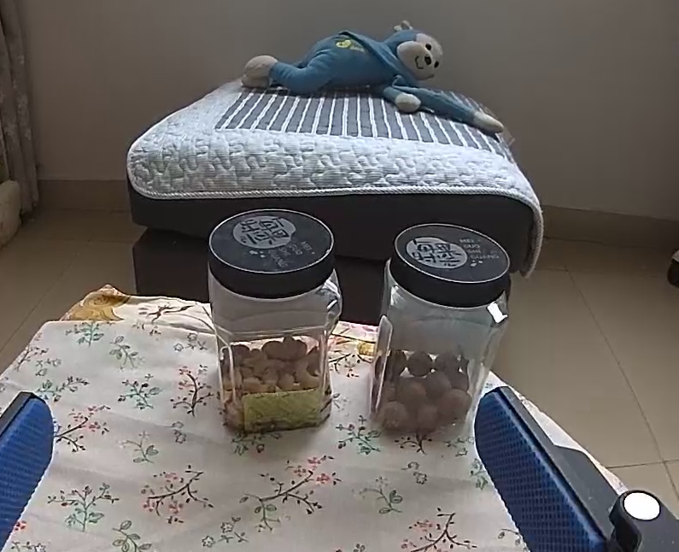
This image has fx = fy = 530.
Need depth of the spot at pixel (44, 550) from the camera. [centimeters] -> 30.4
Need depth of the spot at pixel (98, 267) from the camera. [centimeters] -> 110.1
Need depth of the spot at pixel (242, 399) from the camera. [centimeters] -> 41.4
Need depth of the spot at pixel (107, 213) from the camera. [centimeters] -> 132.5
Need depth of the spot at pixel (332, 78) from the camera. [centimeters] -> 89.6
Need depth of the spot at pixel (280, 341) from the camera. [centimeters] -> 38.2
